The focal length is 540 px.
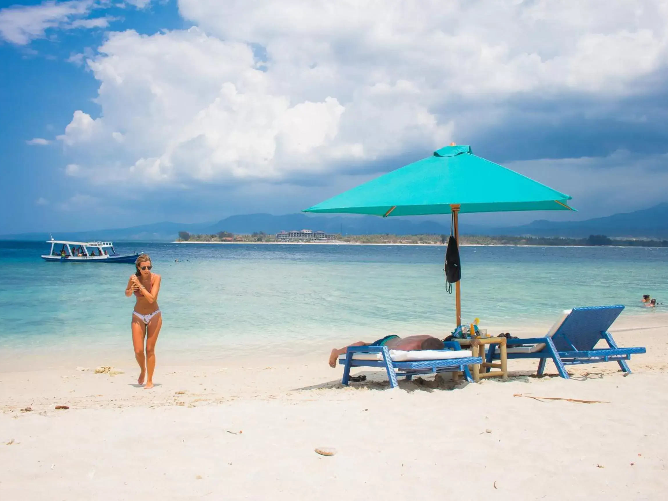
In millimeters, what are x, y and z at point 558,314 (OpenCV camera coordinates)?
(6093, 1725, 14587)

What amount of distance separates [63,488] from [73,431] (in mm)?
991

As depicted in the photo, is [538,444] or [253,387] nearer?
[538,444]

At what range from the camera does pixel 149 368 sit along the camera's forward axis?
6.60 m

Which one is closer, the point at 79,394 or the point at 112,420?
the point at 112,420

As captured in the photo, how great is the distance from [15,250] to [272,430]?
8932 centimetres

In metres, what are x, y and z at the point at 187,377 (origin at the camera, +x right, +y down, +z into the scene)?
(-2.04, 1.77, 7.50)

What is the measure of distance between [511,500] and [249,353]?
7.38m

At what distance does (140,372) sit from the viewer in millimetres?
7412

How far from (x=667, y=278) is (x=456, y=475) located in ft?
98.5

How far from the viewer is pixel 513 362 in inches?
317

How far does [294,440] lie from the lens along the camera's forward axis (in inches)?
144

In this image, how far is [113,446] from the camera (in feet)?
11.9

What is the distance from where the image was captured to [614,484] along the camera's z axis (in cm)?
302

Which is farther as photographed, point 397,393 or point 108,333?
point 108,333

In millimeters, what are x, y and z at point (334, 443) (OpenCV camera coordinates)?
(0, 1291, 3603)

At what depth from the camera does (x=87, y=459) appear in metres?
3.40

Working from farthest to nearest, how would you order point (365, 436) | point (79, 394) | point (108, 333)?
point (108, 333)
point (79, 394)
point (365, 436)

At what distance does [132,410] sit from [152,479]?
1.62 meters

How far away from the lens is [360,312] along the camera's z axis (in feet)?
48.5

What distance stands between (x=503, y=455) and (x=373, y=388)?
7.09ft

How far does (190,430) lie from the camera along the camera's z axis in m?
3.88

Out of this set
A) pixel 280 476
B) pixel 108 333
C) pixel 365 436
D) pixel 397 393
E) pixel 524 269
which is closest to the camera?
pixel 280 476
